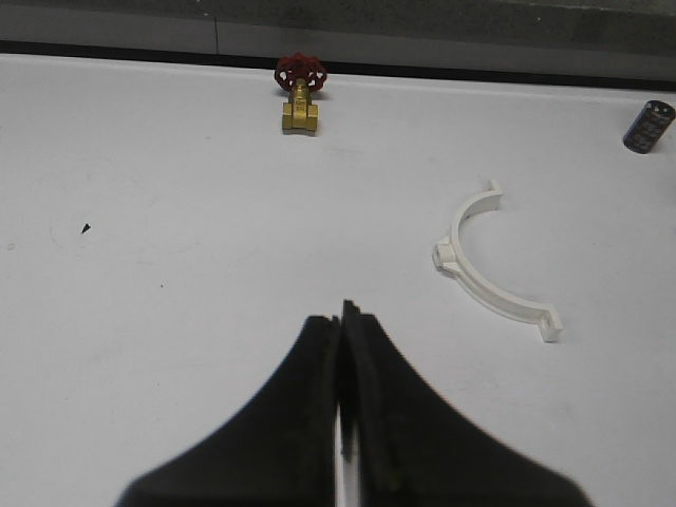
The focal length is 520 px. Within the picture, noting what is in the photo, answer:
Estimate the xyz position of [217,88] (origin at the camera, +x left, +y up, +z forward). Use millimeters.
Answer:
(126, 147, 538)

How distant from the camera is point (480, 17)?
0.532m

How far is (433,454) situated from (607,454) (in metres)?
0.332

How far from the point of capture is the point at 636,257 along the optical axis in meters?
0.445

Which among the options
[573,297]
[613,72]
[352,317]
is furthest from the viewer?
[613,72]

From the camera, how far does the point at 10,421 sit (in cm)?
30.8

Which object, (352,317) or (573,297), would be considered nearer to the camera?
(352,317)

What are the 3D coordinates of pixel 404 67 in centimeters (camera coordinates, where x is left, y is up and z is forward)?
(-7.4, 18.5, 58.9)

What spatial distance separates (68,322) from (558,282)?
0.366m

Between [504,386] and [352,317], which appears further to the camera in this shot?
[504,386]

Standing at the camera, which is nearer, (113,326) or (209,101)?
(113,326)

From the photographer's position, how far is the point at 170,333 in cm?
35.6

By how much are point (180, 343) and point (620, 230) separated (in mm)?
383

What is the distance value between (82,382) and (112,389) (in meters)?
0.019

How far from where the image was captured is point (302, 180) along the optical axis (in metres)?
0.466

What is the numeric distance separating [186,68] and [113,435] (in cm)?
38.5

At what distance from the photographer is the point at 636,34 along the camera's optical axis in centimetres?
54.9

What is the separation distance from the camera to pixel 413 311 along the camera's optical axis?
388 mm

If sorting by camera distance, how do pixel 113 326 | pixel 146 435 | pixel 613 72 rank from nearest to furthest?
pixel 146 435 < pixel 113 326 < pixel 613 72

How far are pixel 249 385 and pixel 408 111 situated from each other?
33.5 cm

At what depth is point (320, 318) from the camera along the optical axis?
0.403 feet

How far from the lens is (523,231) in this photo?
453 millimetres

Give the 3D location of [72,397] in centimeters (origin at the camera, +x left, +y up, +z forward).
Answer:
(16.4, -10.3, 32.2)
